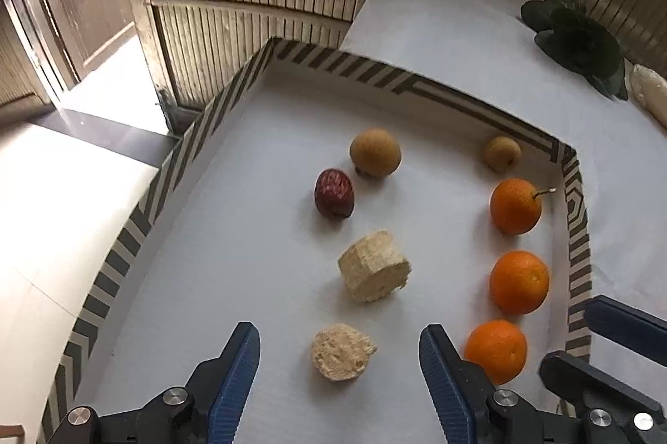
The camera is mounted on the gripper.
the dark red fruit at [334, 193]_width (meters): 0.020
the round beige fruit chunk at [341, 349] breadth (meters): 0.025
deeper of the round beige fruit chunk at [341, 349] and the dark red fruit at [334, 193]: dark red fruit
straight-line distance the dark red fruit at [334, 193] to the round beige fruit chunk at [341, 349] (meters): 0.076
